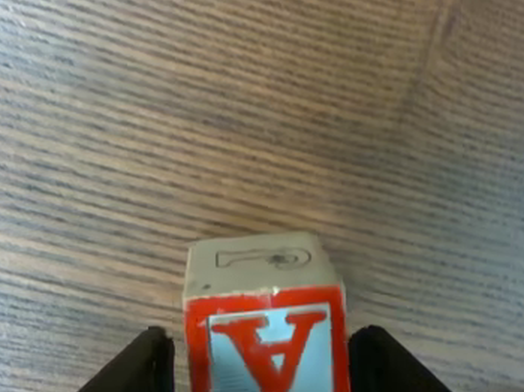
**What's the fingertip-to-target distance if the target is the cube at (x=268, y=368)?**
Around 13 mm, I'd say.

